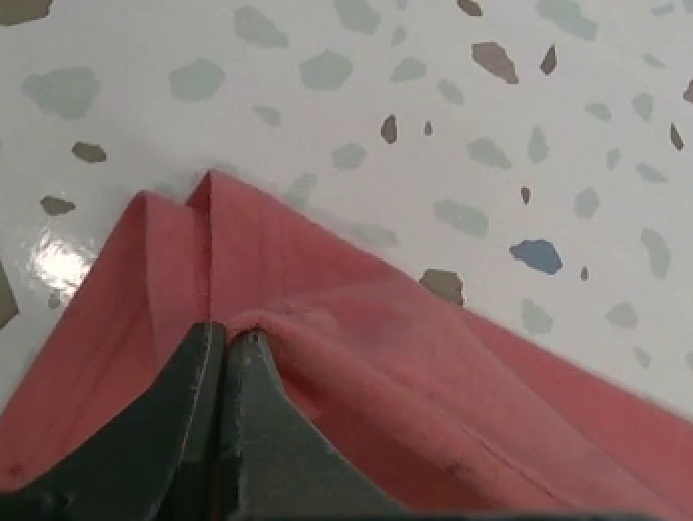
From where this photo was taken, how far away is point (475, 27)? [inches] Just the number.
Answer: 11.4
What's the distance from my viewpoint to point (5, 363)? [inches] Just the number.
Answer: 8.9
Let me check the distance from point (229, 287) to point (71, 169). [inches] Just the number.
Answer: 2.5
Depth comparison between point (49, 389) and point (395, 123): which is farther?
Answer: point (395, 123)
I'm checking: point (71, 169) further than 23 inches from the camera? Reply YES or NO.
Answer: NO
